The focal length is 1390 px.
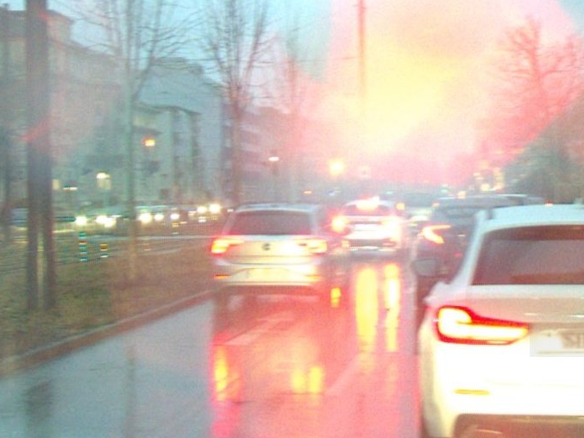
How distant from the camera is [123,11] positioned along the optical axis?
23.2m

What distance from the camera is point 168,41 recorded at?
76.8 feet

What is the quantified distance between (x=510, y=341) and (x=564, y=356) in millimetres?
290

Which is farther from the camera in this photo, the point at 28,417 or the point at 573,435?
the point at 28,417

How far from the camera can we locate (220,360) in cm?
1941

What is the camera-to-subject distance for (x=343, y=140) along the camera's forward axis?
6031 cm

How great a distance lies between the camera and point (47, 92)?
18.5 m

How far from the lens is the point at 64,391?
407 inches

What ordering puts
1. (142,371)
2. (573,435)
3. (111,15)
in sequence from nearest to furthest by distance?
(573,435) → (142,371) → (111,15)

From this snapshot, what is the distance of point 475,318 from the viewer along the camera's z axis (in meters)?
7.13

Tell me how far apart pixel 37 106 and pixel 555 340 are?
12410mm

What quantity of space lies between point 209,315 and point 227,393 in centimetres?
111

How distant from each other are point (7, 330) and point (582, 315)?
972cm

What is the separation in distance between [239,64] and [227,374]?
15200mm

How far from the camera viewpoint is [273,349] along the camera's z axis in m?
19.4

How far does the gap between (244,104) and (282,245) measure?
1438 centimetres

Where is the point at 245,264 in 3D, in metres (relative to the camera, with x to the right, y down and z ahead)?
(-0.63, 0.59, 19.43)

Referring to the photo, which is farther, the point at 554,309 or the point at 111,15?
the point at 111,15

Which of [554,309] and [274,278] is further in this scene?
[274,278]

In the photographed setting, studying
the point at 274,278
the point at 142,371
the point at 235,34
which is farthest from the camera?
the point at 235,34

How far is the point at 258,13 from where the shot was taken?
33526 mm

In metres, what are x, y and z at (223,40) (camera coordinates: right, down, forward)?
(-1.63, -4.13, 34.06)

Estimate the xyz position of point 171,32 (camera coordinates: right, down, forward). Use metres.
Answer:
(-2.00, -2.98, 23.61)
